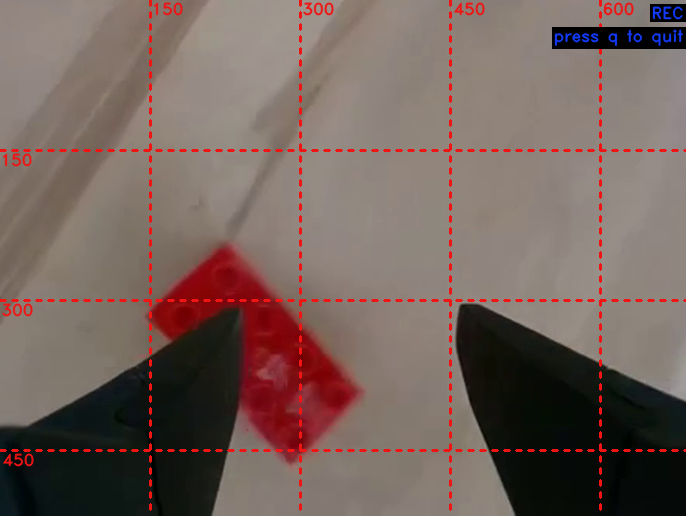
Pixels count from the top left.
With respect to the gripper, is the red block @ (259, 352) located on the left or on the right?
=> Looks like left.
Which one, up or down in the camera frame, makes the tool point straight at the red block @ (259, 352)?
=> Move the hand down.
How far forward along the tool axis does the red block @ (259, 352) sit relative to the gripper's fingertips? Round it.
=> Approx. 3 cm.
